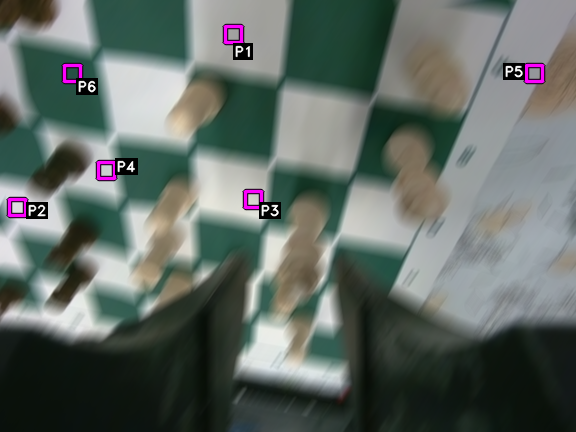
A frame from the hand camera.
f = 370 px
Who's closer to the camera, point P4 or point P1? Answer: Point P1
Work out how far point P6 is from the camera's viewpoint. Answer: About 156 millimeters
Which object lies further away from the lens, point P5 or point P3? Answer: Point P3
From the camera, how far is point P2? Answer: About 207 millimeters
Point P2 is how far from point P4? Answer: About 68 millimeters
